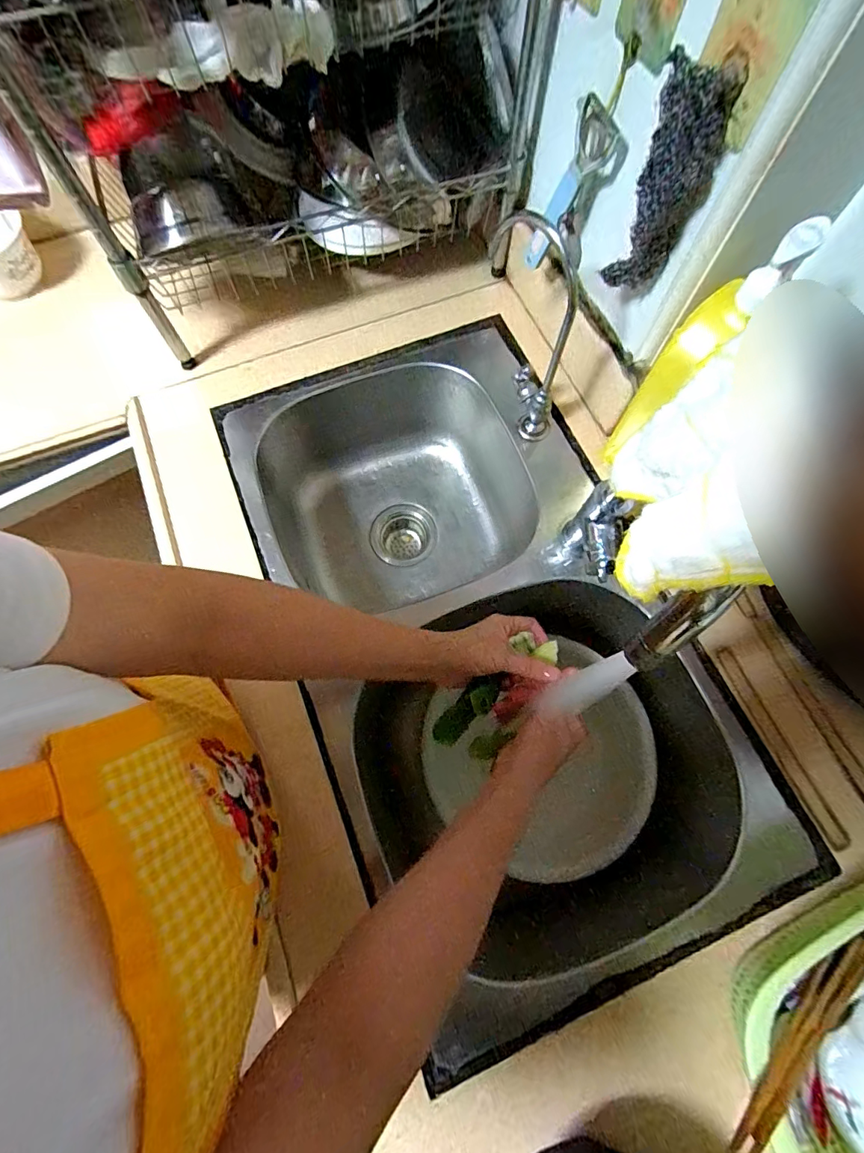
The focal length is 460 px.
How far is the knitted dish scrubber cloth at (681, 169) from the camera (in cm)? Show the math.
Edges: (709, 65), (636, 294)
Physical size ≈ 20.2 cm
Size in the image = √((709 - 636)² + (294 - 65)²) = 240 px
Depth = focal length · physical size / size in the image = 460 · 20.2 / 240 = 38.7 cm
